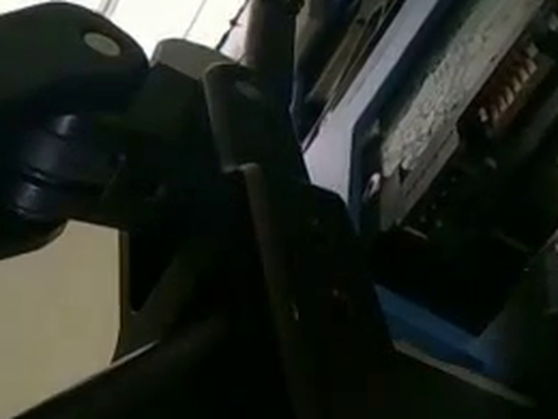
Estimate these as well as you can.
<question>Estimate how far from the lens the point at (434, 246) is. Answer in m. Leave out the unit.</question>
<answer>0.114</answer>
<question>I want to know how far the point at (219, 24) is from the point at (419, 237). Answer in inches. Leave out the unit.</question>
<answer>5.8</answer>
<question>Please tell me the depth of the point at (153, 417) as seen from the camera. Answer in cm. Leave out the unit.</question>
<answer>7.6</answer>
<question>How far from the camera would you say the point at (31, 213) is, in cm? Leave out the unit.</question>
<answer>10.2</answer>
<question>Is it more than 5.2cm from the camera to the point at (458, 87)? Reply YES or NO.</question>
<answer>YES</answer>
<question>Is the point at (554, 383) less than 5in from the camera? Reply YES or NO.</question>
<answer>YES</answer>
